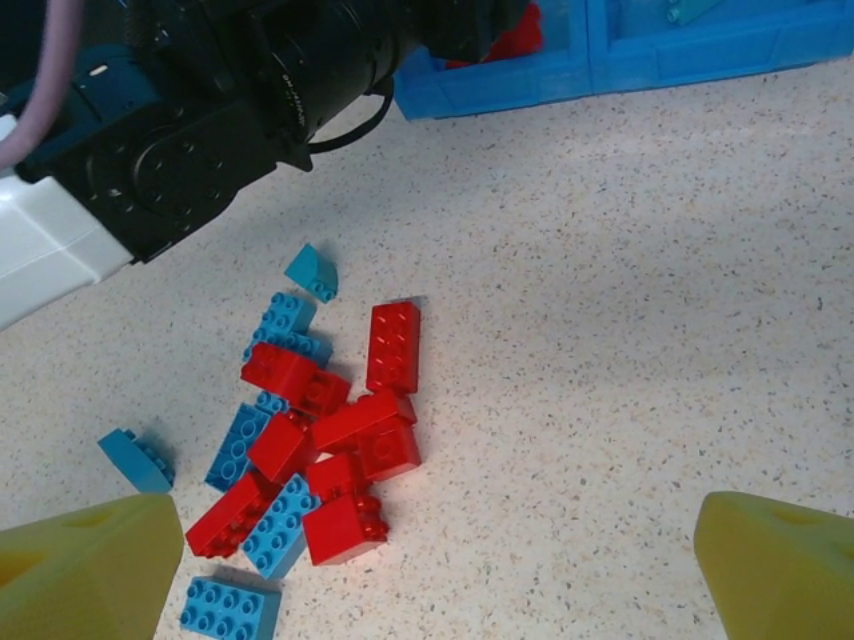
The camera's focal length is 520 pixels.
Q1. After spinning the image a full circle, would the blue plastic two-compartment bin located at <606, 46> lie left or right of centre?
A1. right

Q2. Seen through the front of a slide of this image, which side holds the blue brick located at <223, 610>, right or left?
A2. left

